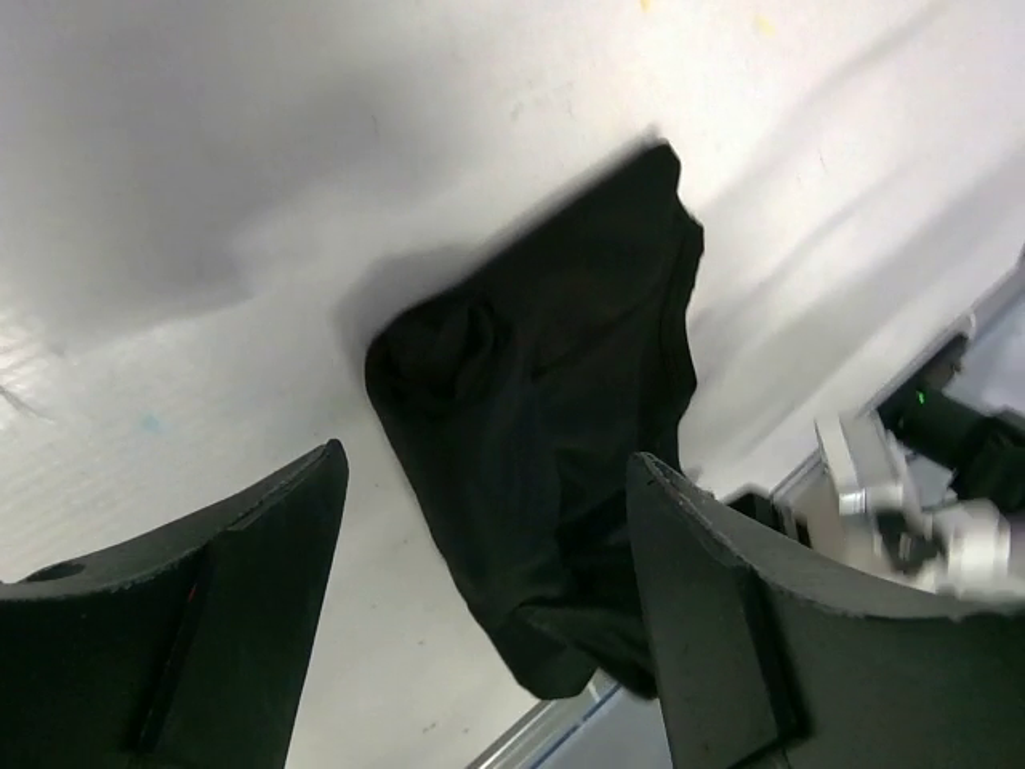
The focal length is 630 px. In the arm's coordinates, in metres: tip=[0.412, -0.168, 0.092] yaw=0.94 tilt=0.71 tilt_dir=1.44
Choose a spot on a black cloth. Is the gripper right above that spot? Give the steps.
Black cloth: at (518, 388)
Where the gripper would land: (347, 338)
Offset right in the image ≈ 0.057 m
Offset up in the image ≈ -0.032 m
Image right, in the arm's axes = (cos(yaw), sin(yaw)) = (cos(0.94), sin(0.94)) = (0.590, 0.808)
Image up, in the arm's axes = (-sin(yaw), cos(yaw)) = (-0.808, 0.590)
Move = offset right * image right + offset up * image up = 0.057 * (0.590, 0.808) + (-0.032) * (-0.808, 0.590) = (0.059, 0.027) m
Target = tip + move = (0.412, -0.168) + (0.059, 0.027) = (0.471, -0.141) m
Length of the move = sqrt(0.059^2 + 0.027^2) = 0.065 m
Lined up (within 0.02 m)? 0.065 >= 0.02, so no
